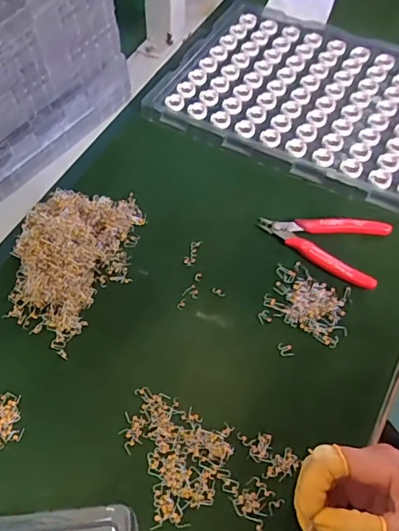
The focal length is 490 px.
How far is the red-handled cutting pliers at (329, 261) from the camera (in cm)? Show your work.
Edges: (258, 219), (376, 286)
Real size parallel to the image plane ≈ 13.4 cm
Size in the image = √((376 − 258)² + (286 − 219)²) = 136 px
Depth = focal length × real size ÷ size in the image = 490 × 13.4 ÷ 136 = 48.3 cm
